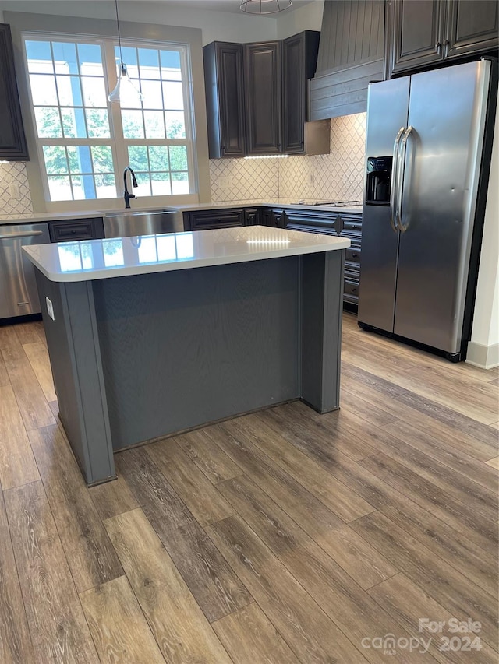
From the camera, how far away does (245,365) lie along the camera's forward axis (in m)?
2.59

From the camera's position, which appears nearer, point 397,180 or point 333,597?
point 333,597

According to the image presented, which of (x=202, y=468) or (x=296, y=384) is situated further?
(x=296, y=384)

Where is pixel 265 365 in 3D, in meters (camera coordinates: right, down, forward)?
(0.09, 0.18, 2.65)

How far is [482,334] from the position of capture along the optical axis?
10.4 feet

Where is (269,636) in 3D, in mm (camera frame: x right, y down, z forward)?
(56, 862, 1382)

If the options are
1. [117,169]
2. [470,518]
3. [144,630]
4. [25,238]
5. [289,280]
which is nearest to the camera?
[144,630]

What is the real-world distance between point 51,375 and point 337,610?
250 cm

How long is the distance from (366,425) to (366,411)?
16cm

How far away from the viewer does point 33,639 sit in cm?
140

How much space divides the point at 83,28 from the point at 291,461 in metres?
4.53

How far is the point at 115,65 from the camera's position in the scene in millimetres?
4844

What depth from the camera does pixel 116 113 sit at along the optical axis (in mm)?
4965

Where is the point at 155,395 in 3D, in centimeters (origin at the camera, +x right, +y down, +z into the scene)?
(-46, 31, 238)

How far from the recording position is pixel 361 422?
255 centimetres

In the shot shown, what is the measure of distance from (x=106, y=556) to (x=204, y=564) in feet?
1.15

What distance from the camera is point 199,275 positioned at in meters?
2.34

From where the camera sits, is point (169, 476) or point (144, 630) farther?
point (169, 476)

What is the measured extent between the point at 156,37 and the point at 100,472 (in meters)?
4.52

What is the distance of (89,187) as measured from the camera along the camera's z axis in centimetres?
502

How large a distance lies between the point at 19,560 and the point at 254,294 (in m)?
1.53

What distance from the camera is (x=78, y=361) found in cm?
196

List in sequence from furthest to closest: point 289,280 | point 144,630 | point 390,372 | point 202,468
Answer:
point 390,372 > point 289,280 > point 202,468 > point 144,630
